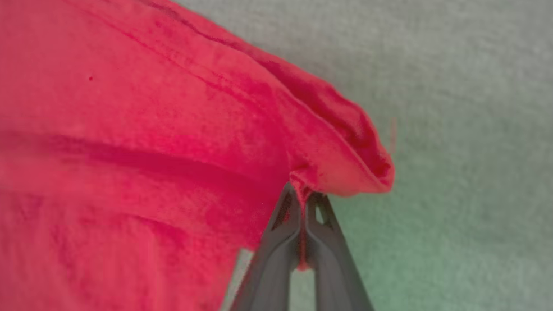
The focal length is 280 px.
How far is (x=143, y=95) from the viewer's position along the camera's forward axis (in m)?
0.136

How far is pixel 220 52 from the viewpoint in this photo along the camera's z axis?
0.406 feet

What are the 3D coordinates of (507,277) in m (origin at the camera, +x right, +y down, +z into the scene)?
(0.097, 0.052, 0.110)

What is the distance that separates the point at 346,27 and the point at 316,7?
0.68 inches

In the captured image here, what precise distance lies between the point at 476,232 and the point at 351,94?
7.9 centimetres

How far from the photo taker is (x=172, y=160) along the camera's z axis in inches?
5.10

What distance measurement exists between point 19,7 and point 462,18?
226mm

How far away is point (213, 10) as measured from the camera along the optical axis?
5.19 inches

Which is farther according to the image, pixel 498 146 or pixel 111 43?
pixel 111 43

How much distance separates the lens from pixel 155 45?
0.133 metres

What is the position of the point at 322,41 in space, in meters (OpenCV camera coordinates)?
(0.021, -0.052, 0.122)

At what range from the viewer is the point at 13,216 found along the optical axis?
5.83 inches

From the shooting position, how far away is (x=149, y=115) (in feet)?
0.445

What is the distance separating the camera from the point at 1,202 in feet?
0.490

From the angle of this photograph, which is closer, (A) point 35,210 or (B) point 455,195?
(B) point 455,195

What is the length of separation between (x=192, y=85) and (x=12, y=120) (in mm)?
103

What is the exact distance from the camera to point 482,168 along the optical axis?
11.1 centimetres

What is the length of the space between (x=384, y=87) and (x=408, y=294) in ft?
0.295

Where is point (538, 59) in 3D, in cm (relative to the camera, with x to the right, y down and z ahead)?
(11.4, -4.1, 10.7)

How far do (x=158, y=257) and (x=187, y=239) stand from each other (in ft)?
0.054
